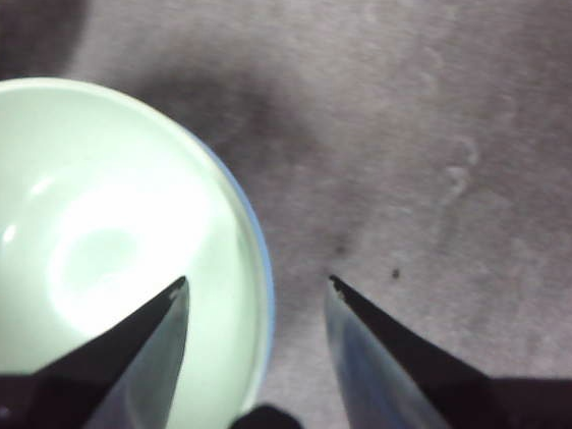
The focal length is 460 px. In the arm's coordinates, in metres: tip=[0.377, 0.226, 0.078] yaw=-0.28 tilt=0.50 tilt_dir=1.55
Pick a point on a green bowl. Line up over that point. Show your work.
Green bowl: pixel (74, 201)
Going straight down, the gripper lands at: (261, 285)
Offset right in the image ≈ -0.084 m
Offset up in the image ≈ 0.030 m
Image right, in the arm's axes = (cos(yaw), sin(yaw)) = (cos(-0.28), sin(-0.28)) = (0.961, -0.276)
Image up, in the arm's axes = (-sin(yaw), cos(yaw)) = (0.276, 0.961)
Move = offset right × image right + offset up × image up = -0.084 × (0.961, -0.276) + 0.030 × (0.276, 0.961) = (-0.072, 0.052) m
Target = tip + move = (0.377, 0.226) + (-0.072, 0.052) = (0.305, 0.278) m
Distance to move = √((-0.072)² + 0.052²) = 0.089 m
Lined up to begin with (within 0.02 m)? 0.089 ≥ 0.02, so no
